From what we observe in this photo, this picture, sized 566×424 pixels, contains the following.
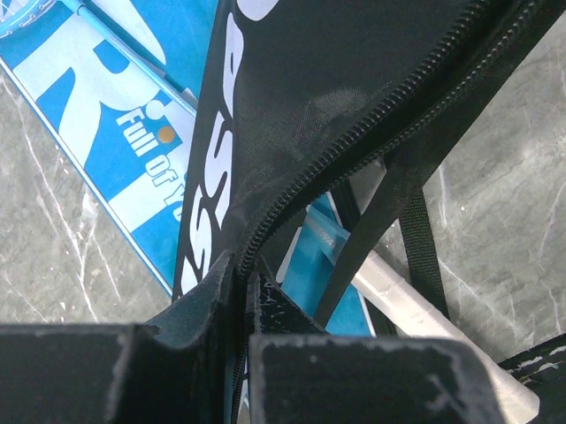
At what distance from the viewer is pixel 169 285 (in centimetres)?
27.9

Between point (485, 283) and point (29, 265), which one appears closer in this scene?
point (485, 283)

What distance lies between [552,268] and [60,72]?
35.4 centimetres

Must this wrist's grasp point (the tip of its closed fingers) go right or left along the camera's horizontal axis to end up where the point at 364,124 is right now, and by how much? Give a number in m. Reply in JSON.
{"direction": "right", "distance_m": 0.037}

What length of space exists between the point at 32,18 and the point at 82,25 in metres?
0.036

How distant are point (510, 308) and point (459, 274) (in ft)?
0.134

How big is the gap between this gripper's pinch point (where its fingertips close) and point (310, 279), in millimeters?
123

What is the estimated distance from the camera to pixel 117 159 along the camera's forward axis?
262 mm

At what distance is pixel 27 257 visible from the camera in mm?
309

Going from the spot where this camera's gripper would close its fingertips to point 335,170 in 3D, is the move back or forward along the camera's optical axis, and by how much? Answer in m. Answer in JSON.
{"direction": "back", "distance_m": 0.032}

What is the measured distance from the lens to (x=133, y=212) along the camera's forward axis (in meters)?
0.270

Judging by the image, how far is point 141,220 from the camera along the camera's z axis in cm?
27.1

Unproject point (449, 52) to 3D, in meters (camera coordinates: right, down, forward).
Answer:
(0.040, -0.038, 0.094)

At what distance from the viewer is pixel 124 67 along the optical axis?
0.825ft

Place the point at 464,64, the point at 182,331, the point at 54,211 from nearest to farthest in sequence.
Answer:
the point at 182,331 → the point at 464,64 → the point at 54,211

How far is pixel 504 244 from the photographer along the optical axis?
255 millimetres

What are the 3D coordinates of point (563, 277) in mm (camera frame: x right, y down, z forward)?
(180, 43, 254)

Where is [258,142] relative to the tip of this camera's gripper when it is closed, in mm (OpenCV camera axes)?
(5, -46, 3)

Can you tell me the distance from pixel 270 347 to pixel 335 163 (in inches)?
3.41

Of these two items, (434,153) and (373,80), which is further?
(434,153)

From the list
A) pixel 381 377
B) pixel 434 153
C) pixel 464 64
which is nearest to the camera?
pixel 381 377

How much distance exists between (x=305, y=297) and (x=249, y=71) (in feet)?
0.531

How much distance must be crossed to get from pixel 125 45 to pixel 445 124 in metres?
0.213

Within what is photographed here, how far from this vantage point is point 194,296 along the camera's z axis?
96mm

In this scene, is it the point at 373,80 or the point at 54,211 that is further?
the point at 54,211

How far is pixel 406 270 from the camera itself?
0.266m

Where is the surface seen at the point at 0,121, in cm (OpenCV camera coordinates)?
(-22.4, -7.2, 28.7)
